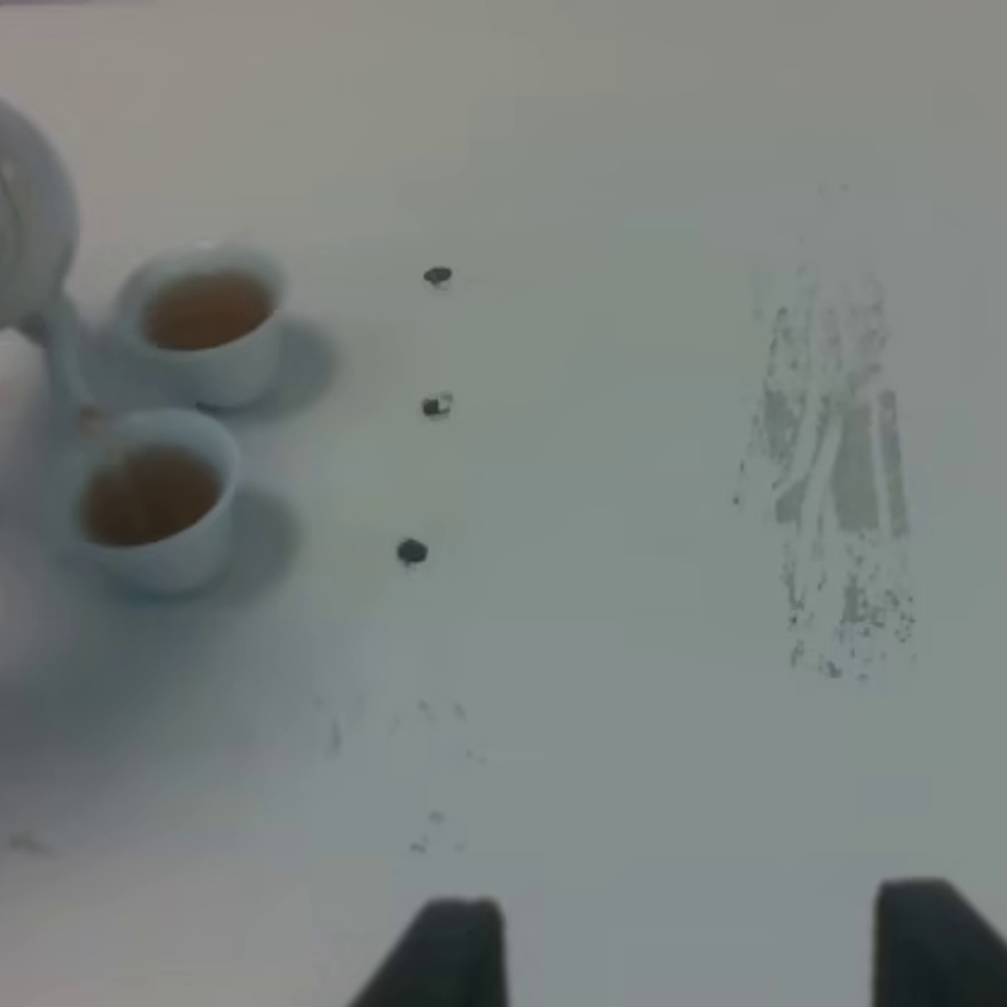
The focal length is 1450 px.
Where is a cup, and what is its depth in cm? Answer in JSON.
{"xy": [199, 308], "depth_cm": 50.5}
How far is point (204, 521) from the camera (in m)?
0.441
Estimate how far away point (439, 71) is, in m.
0.661
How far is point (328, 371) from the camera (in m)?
0.538
